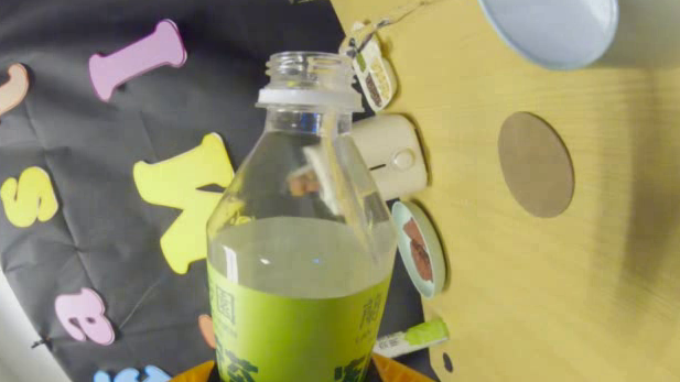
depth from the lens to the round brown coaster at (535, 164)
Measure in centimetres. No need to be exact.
It's about 31 cm away.

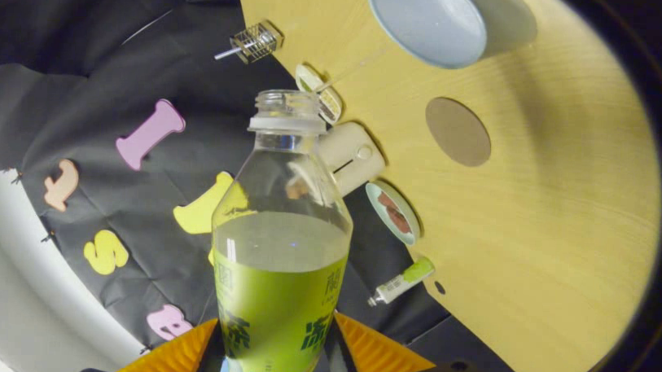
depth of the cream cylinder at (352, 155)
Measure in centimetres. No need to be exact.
It's about 60 cm away.

